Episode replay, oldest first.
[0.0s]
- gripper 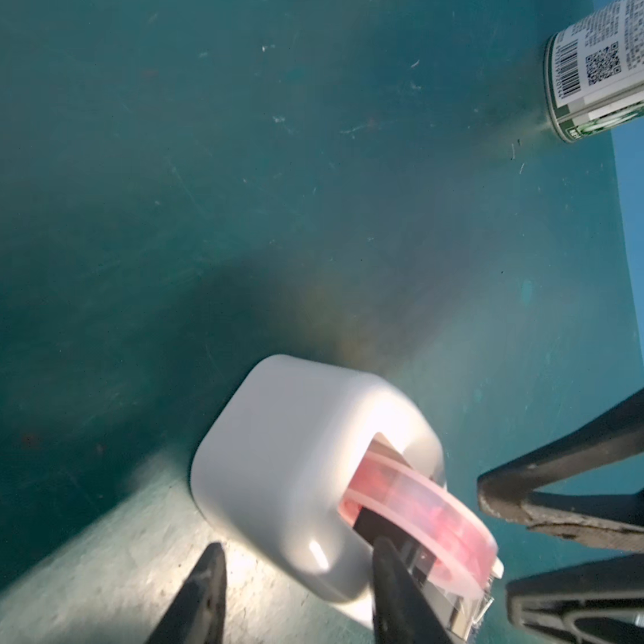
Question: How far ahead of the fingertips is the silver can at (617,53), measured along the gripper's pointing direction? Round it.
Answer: 8 in

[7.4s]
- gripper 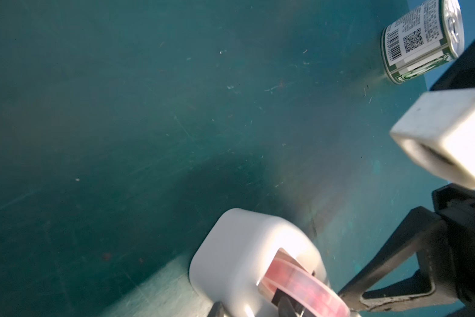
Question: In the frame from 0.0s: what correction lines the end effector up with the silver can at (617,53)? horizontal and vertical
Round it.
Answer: right by 8 in, up by 4 in

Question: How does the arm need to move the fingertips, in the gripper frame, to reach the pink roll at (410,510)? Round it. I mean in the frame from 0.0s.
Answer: right by 1 in, up by 0 in, forward by 0 in

